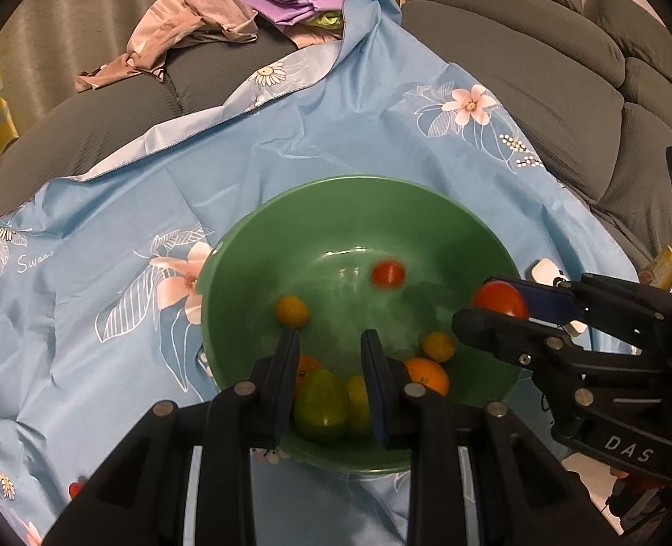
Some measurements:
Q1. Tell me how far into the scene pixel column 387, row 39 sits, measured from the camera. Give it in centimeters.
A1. about 44 cm

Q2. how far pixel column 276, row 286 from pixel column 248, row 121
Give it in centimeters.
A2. about 36 cm

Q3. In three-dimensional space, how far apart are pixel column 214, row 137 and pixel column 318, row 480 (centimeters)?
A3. about 50 cm

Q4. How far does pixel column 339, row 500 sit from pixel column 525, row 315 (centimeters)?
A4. about 16 cm

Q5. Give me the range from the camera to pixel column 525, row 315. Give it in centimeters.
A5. about 11 cm

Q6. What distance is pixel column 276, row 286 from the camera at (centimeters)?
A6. about 22 cm

